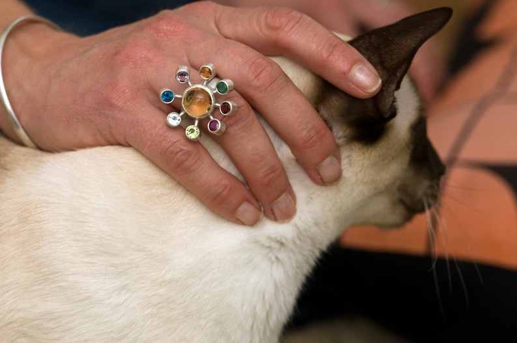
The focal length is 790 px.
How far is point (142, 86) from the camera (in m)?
0.355
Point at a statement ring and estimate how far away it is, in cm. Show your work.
Position in the image: (200, 101)
Edge pixels: (185, 134), (215, 68)
Apparent size = sqrt((215 - 185)^2 + (134 - 68)^2) = 72 px
Actual size: about 3.1 cm
Distance from the camera = focal length * actual size / apparent size = 790 * 3.1 / 72 = 34.0 cm
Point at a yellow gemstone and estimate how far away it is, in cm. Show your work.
Position in the image: (197, 102)
Edge pixels: (190, 89), (204, 115)
Apparent size = sqrt((204 - 190)^2 + (115 - 89)^2) = 30 px
Actual size: about 1.3 cm
Distance from the camera = focal length * actual size / apparent size = 790 * 1.3 / 30 = 34.2 cm
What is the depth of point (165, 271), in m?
0.352
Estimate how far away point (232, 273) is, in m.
0.362
